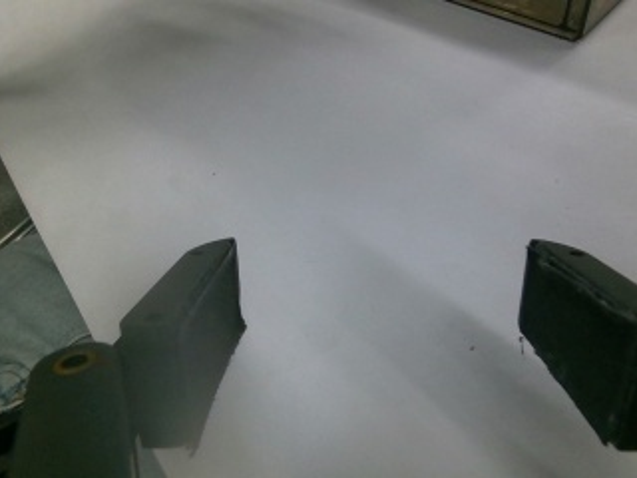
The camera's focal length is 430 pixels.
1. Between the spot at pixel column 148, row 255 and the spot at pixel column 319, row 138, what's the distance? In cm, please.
Roughly 8.8 centimetres
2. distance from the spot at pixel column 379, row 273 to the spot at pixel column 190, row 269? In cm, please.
Roughly 7.9 centimetres
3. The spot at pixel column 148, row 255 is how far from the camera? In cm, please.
Roughly 18.4 centimetres
